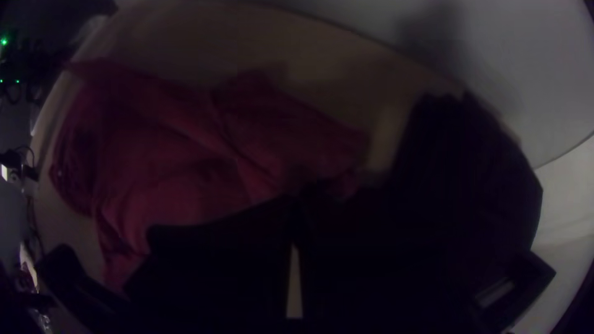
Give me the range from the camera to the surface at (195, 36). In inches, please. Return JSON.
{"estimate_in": 12.7}
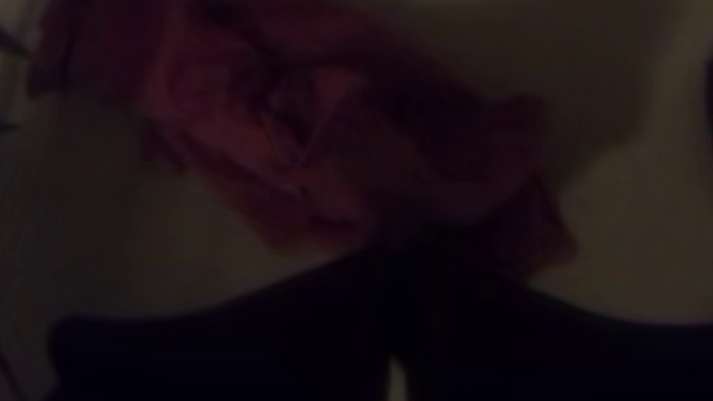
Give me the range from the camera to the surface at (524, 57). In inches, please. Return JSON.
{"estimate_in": 10.7}
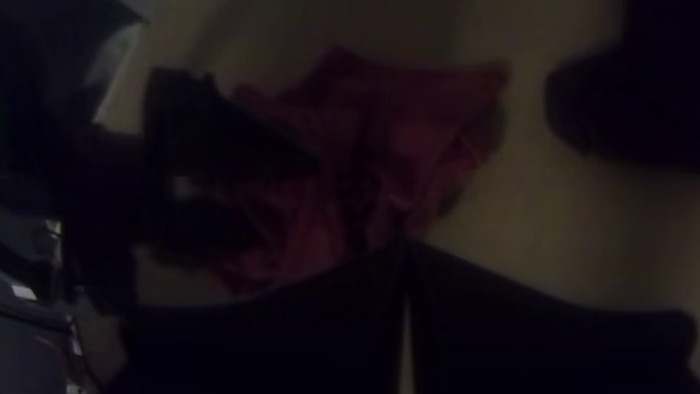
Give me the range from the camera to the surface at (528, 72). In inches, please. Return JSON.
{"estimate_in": 11.0}
